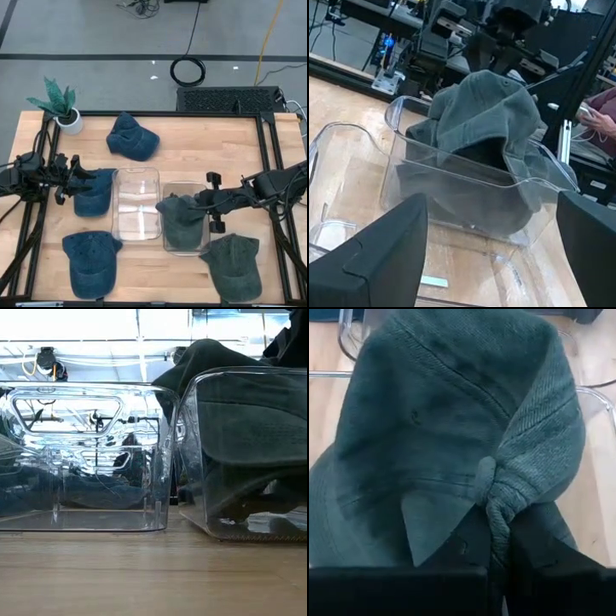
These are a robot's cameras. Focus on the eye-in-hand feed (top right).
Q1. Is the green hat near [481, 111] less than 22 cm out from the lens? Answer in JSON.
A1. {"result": false}

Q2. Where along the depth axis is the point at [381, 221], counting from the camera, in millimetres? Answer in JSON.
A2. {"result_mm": 83}

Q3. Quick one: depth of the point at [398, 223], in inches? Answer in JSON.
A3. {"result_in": 3.2}

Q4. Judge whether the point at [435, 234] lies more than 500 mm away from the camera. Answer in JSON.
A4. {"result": false}

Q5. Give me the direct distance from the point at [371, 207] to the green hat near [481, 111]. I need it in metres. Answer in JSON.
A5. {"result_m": 0.170}

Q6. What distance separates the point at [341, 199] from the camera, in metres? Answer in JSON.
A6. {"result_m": 0.369}

